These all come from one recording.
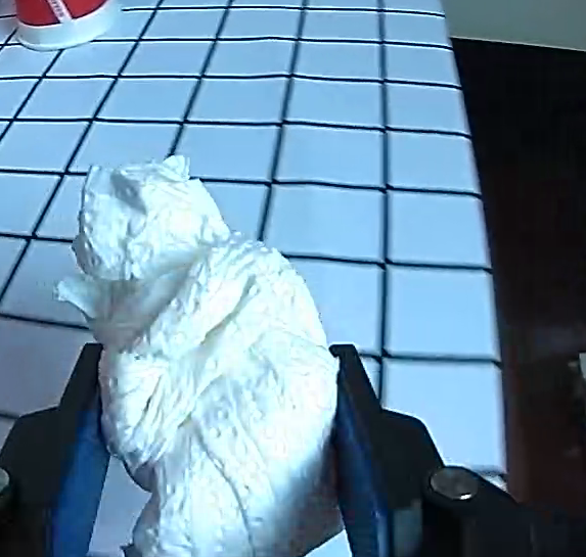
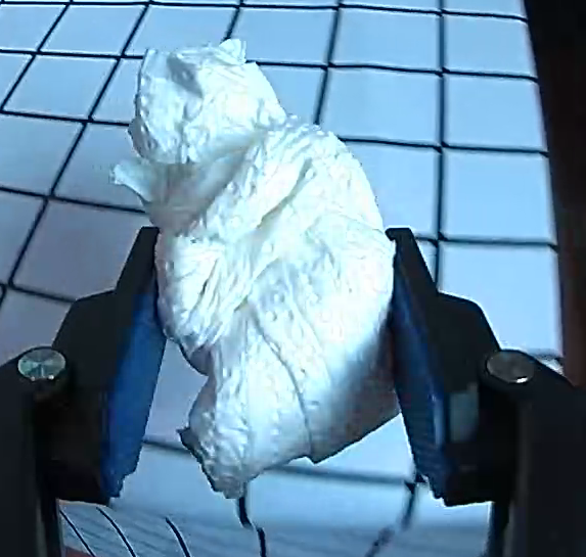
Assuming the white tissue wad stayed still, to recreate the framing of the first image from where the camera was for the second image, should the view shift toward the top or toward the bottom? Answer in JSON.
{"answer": "toward the top"}
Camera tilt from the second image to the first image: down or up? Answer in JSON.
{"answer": "up"}
